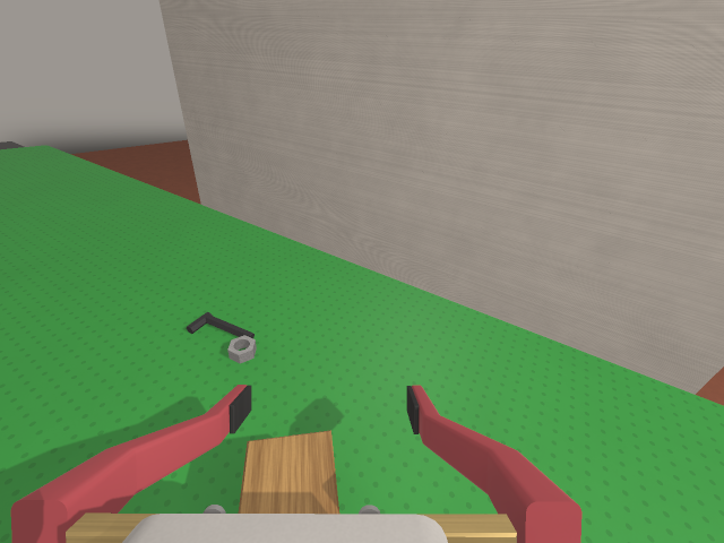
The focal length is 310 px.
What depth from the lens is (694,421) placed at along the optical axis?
200 mm

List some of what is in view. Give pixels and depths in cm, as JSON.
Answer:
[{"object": "hex key", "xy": [217, 324], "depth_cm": 23.4}, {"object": "nut", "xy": [240, 345], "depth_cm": 22.0}, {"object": "block", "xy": [290, 475], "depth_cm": 12.2}]

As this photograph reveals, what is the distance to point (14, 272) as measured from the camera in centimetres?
27.6

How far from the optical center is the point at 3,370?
19.3 centimetres

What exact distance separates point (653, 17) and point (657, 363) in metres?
0.47

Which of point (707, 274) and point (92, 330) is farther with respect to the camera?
point (707, 274)

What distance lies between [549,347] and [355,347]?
15.2cm

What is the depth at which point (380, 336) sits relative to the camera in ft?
0.80

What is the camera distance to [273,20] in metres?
0.59

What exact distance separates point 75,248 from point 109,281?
0.08 m

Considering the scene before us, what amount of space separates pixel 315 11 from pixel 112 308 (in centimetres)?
57.3

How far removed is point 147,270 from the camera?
0.960 feet

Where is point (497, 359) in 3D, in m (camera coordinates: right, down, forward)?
(0.100, 0.065, 0.232)

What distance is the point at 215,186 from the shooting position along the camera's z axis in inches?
35.31

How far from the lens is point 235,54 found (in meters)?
0.67

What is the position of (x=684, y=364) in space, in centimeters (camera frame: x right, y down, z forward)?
(49.1, 14.2, 47.9)

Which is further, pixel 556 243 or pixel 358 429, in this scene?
pixel 556 243
